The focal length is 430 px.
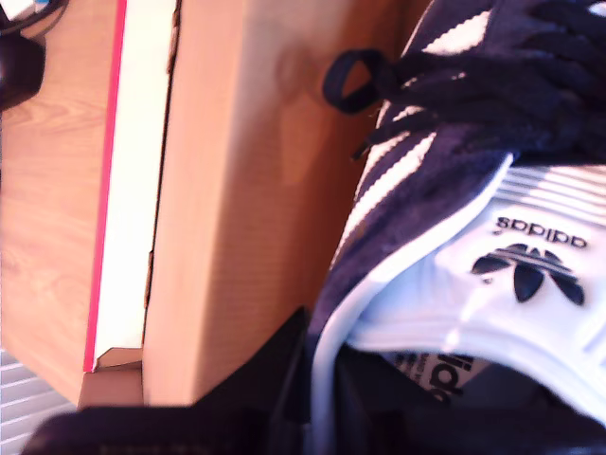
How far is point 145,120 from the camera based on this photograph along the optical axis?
0.323 metres

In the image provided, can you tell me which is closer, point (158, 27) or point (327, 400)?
point (327, 400)

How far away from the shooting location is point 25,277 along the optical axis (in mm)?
503

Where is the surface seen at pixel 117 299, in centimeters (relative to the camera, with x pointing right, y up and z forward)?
(-14.9, -5.6, 33.7)

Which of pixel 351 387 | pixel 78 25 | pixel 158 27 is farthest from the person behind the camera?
pixel 78 25

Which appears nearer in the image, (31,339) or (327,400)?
(327,400)

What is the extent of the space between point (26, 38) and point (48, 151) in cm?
14.0

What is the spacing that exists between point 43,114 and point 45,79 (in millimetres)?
40

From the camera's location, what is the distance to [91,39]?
1.430 feet

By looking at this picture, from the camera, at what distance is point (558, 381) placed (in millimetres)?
80

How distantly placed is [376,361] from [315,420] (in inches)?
0.74

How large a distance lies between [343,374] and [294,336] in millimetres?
20

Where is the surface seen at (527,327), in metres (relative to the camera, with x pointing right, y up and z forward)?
(0.043, -0.020, 0.085)

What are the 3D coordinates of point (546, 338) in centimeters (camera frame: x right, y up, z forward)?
(4.6, -2.1, 8.3)

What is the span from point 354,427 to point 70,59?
1.663 feet

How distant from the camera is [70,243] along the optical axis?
44.4 cm

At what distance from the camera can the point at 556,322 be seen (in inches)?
3.31

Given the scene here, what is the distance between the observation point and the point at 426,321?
92 millimetres

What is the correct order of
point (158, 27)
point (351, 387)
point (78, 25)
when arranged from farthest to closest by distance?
point (78, 25) > point (158, 27) > point (351, 387)

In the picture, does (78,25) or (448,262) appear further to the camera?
(78,25)

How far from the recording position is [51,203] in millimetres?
472

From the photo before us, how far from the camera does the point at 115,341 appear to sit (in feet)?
1.142

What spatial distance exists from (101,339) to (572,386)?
34.3 cm
